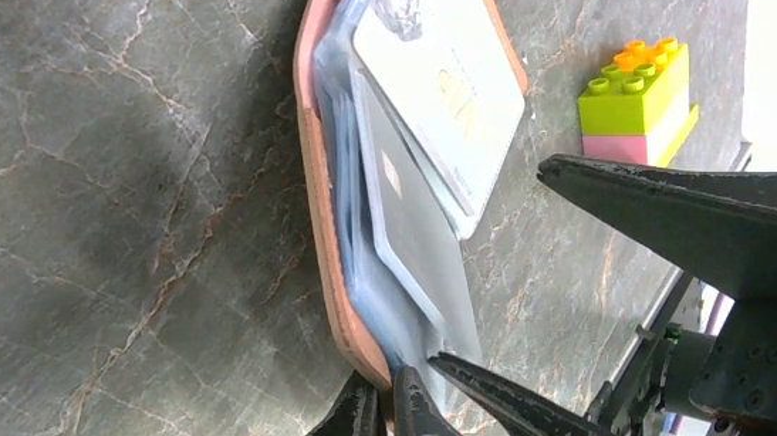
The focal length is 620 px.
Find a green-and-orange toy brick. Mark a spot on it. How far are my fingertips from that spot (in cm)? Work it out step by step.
Where the fingertips would meet: at (385, 378), depth ~ 14.9 cm
Green-and-orange toy brick: at (624, 101), depth ~ 27.8 cm
Forward = object depth - fingertip depth = 27.8 - 14.9 = 12.9 cm
Right of the fingertips ~ 10.7 cm
Down from the fingertips ~ -10.9 cm
Straight-line distance = sqrt(forward**2 + right**2 + down**2) = sqrt(12.9**2 + 10.7**2 + (-10.9)**2) = 20.0 cm
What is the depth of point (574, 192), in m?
0.183
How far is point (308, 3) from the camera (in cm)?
15.2
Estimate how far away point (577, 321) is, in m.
0.339
